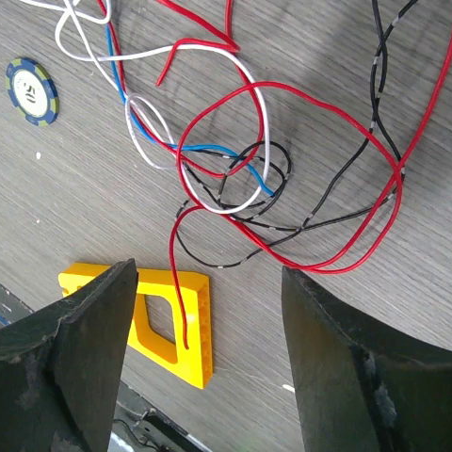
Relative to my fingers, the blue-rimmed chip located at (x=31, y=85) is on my left.
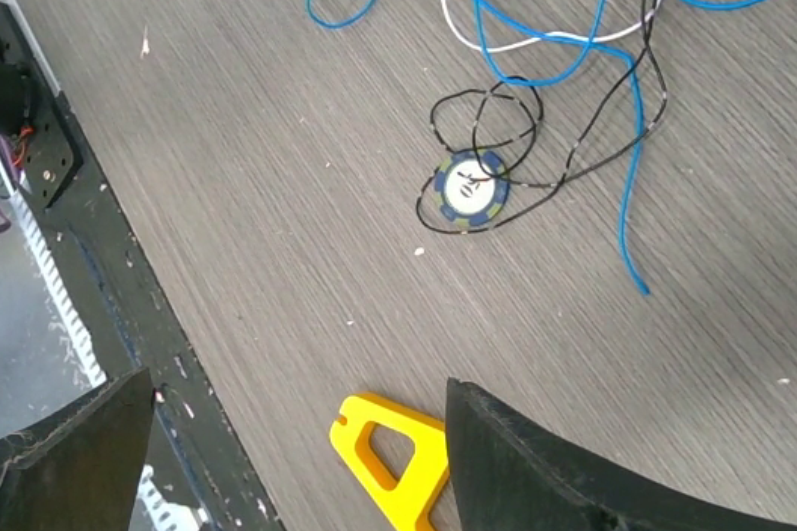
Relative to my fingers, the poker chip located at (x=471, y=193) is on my right.
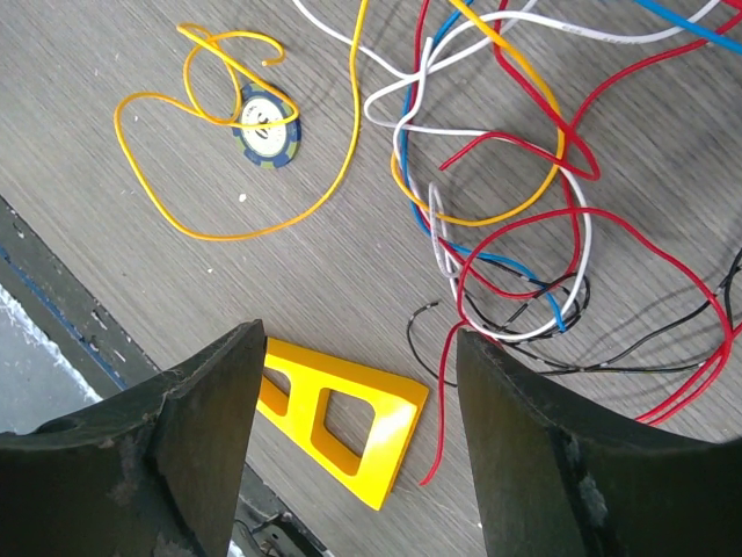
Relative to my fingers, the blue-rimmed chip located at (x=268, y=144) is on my left.
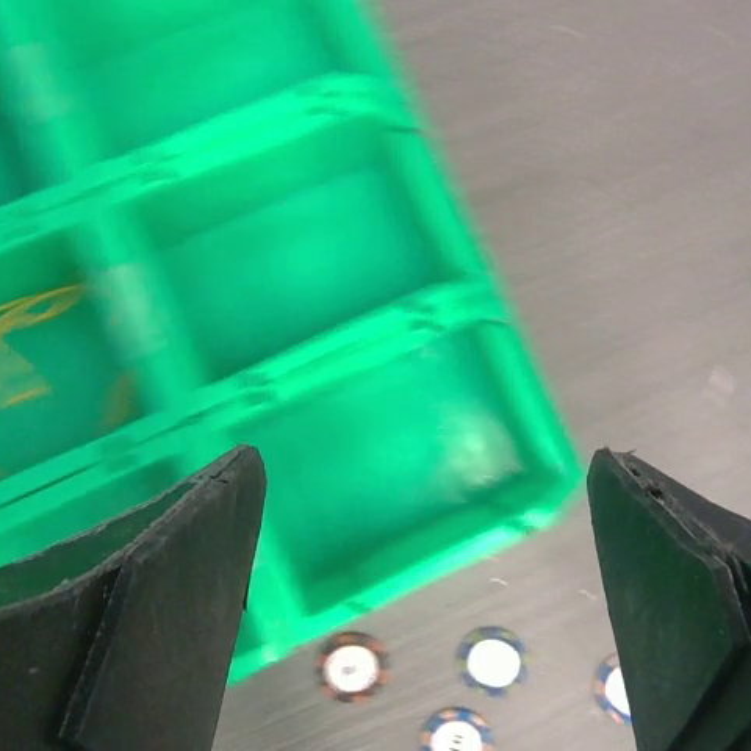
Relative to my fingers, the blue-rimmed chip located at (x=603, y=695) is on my right.
